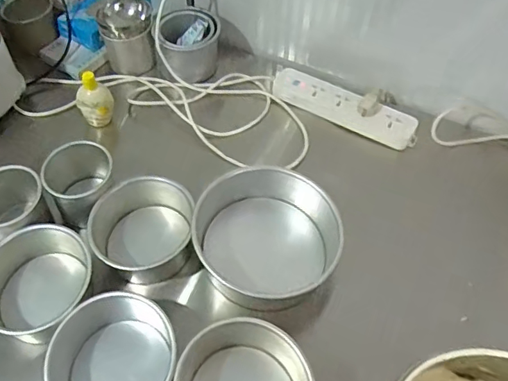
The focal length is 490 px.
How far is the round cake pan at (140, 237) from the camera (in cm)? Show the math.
Edge pixels: (141, 176), (141, 285)
Physical size ≈ 16.7 cm
Size in pixels = 285 - 176 = 109 px
Depth = focal length × physical size / size in pixels = 490 × 16.7 / 109 = 75.1 cm
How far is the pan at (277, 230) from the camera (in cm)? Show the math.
Edge pixels: (191, 238), (344, 238)
Physical size ≈ 22.6 cm
Size in pixels = 344 - 191 = 153 px
Depth = focal length × physical size / size in pixels = 490 × 22.6 / 153 = 72.4 cm
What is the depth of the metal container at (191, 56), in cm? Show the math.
Edge pixels: (190, 7), (190, 83)
Physical size ≈ 15.6 cm
Size in pixels = 83 - 7 = 76 px
Depth = focal length × physical size / size in pixels = 490 × 15.6 / 76 = 100.6 cm
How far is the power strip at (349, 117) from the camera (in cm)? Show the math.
Edge pixels: (273, 79), (415, 138)
Physical size ≈ 28.4 cm
Size in pixels = √((415 - 273)² + (138 - 79)²) = 154 px
Depth = focal length × physical size / size in pixels = 490 × 28.4 / 154 = 90.4 cm
